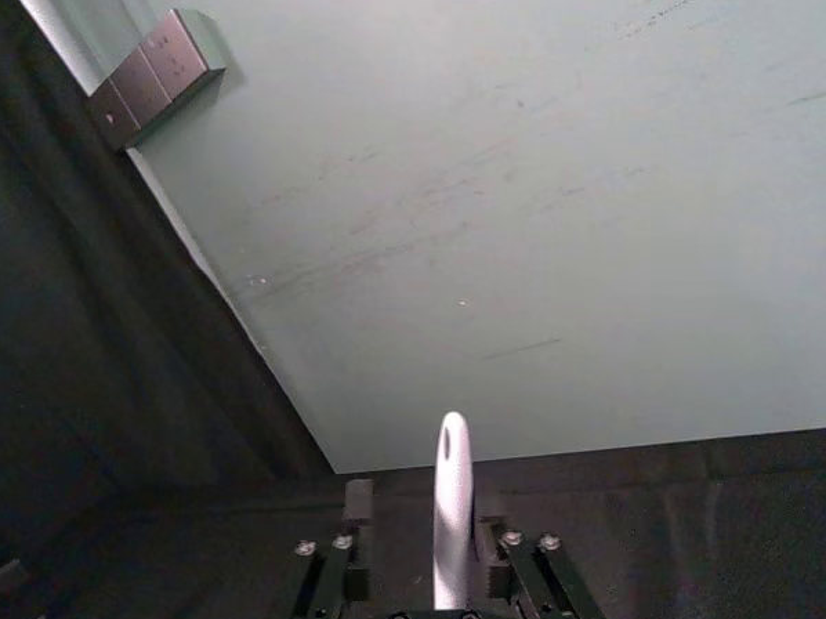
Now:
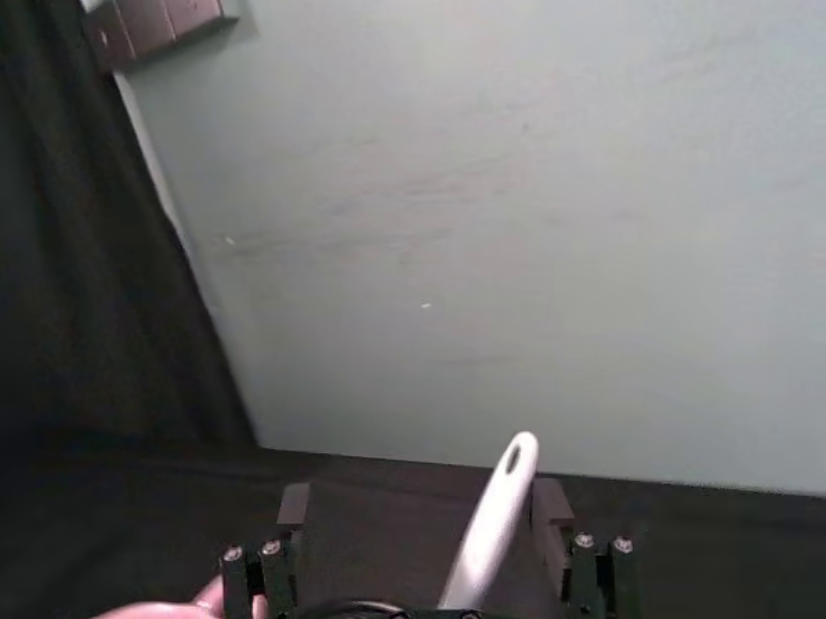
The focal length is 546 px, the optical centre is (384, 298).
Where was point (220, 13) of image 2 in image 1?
[206, 68]
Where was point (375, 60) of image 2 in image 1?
[358, 75]
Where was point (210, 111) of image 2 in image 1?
[218, 161]
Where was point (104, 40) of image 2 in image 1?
[110, 120]
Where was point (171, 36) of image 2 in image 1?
[168, 101]
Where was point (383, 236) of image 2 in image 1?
[405, 244]
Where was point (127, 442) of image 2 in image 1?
[202, 492]
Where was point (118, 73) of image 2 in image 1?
[129, 147]
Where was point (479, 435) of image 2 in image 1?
[545, 422]
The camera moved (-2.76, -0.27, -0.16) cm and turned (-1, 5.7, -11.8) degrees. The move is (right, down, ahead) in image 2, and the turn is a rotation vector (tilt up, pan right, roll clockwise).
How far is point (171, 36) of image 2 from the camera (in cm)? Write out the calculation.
Match in image 1: (168, 101)
Lens distortion: small
Without the rotation = (168, 101) rotated by (1, -5.7, 11.8) degrees = (150, 34)
Parallax in x = 150 - 171 = -21 px
Pixels from centre = 150 - 384 = -234 px
Depth = (focal length × move right - pixels from centre × move ahead) / parallax = (546 × (-2.76) - (-234) × (-0.16)) / (-21) = (-1506.96 - 37.44) / (-21) = -1544.4 / (-21) = 73.5 cm
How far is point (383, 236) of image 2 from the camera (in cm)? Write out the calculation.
Match in image 1: (405, 244)
Lens distortion: small
Without the rotation = (405, 244) rotated by (1, -5.7, 11.8) degrees = (363, 234)
Parallax in x = 363 - 383 = -20 px
Pixels from centre = 363 - 384 = -21 px
Depth = (focal length × move right - pixels from centre × move ahead) / parallax = (546 × (-2.76) - (-21) × (-0.16)) / (-20) = (-1506.96 - 3.36) / (-20) = -1510.32 / (-20) = 75.5 cm
